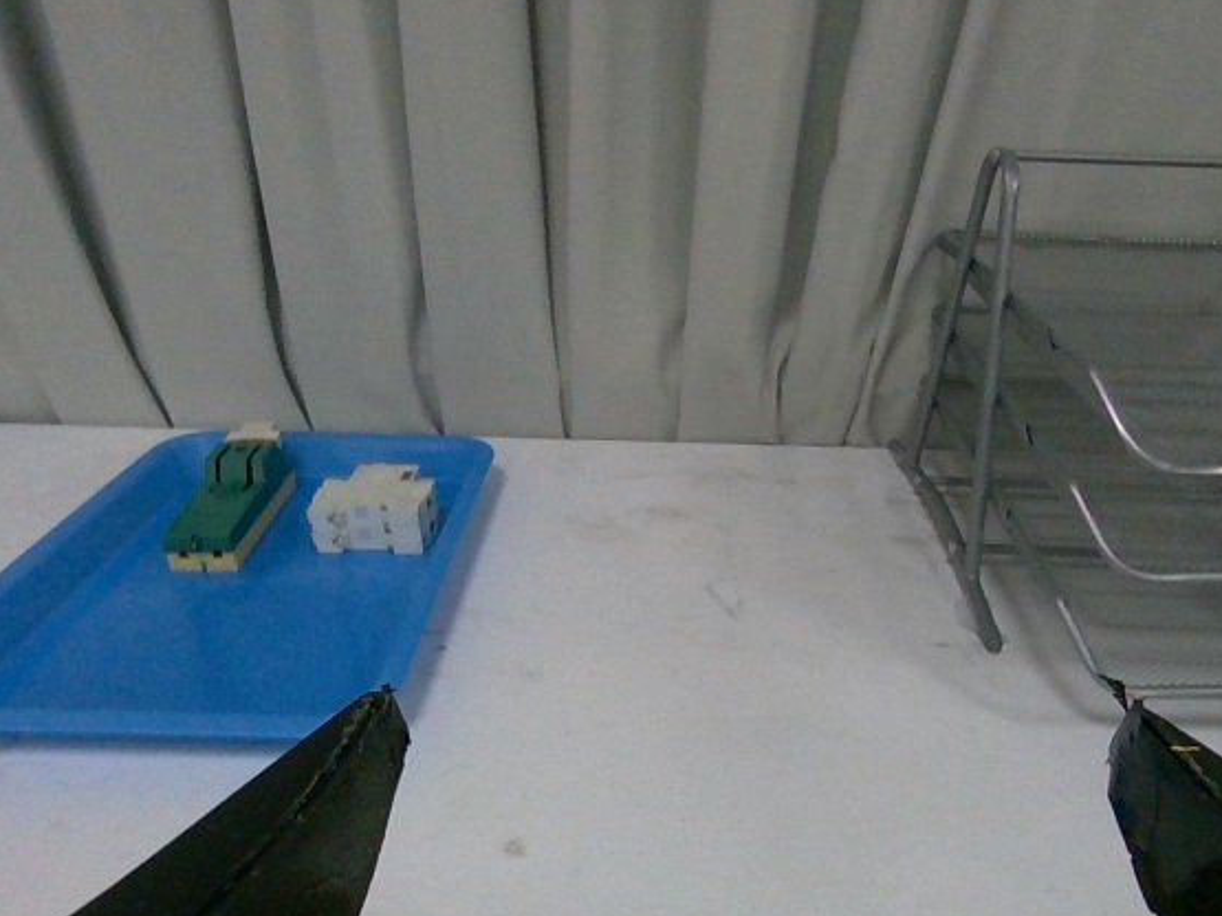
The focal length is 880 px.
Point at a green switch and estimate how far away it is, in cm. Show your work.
Location: (230, 503)
Endpoints: (200, 487), (267, 525)
Apparent span = sqrt((267 - 200)**2 + (525 - 487)**2) = 77 px
Physical span ~ 5.2 cm
Distance = focal length * physical span / apparent span = 880 * 5.2 / 77 = 59.4 cm
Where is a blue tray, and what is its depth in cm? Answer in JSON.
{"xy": [97, 635], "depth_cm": 51.8}
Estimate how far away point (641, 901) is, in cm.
37.4
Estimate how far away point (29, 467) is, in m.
0.685
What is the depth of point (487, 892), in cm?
37.5
